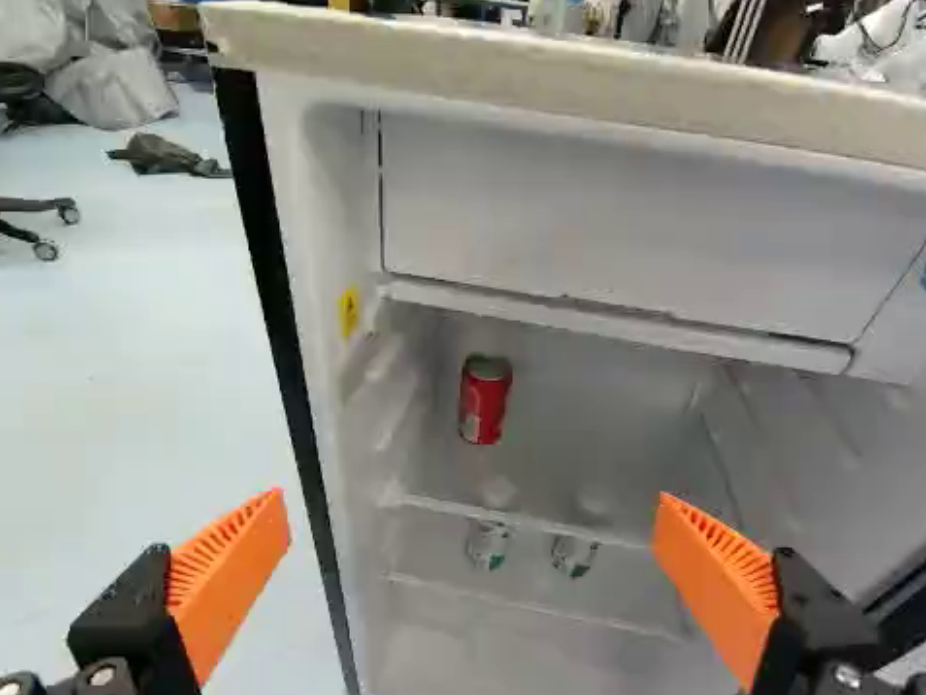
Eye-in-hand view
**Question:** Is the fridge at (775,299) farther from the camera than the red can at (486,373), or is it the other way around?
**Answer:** The red can is further away.

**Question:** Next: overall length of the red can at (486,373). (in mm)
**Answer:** 107 millimeters.

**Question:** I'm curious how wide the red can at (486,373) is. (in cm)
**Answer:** I'd say 5.3 centimeters.

